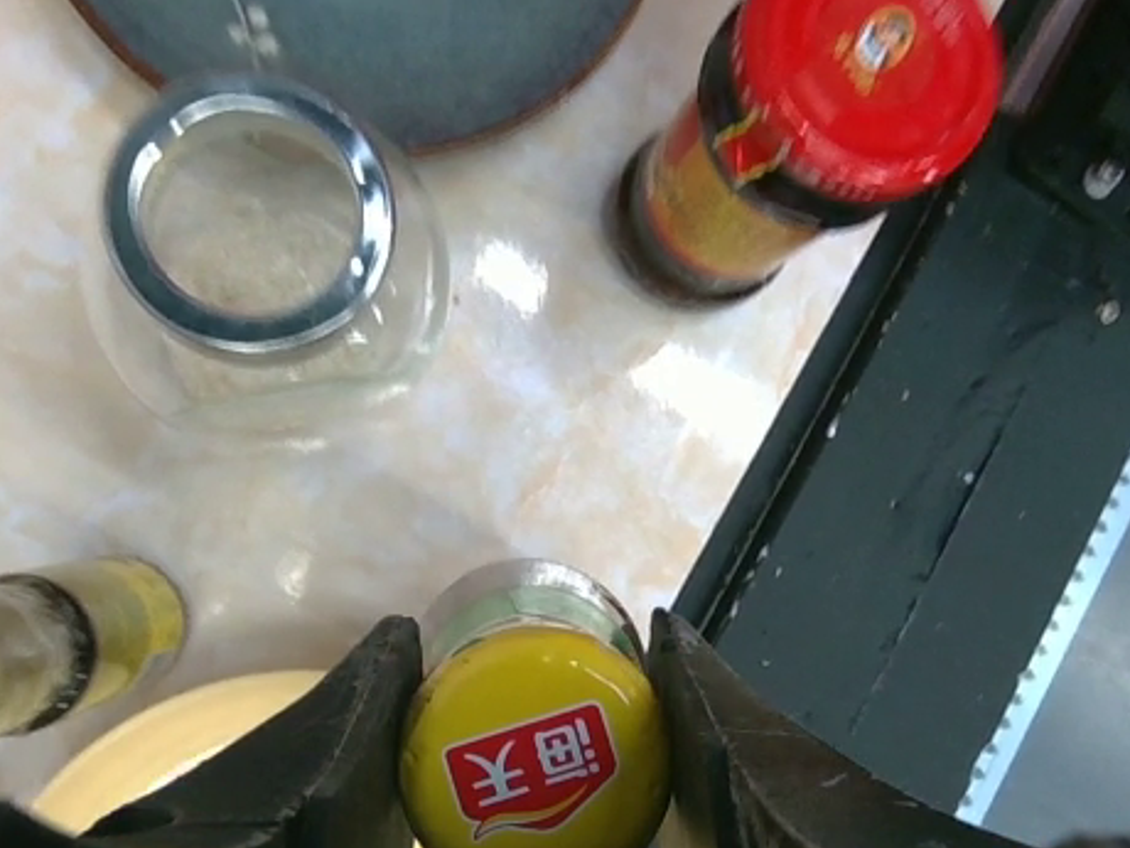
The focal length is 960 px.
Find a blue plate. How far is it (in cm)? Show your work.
Pixel: (440, 30)
Opposite edges: (101, 38), (615, 38)
Apparent span = 615 - 101 = 514 px
Actual span: about 16.6 cm
Depth = focal length * actual span / apparent span = 960 * 16.6 / 514 = 31.0 cm
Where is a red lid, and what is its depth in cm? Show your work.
Pixel: (868, 55)
Opposite edges: (736, 55), (1001, 72)
Apparent span = sqrt((1001 - 736)^2 + (72 - 55)^2) = 266 px
Actual span: about 6.5 cm
Depth = focal length * actual span / apparent span = 960 * 6.5 / 266 = 23.5 cm
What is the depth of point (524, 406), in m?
0.343
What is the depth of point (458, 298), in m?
0.341
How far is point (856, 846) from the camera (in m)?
0.065
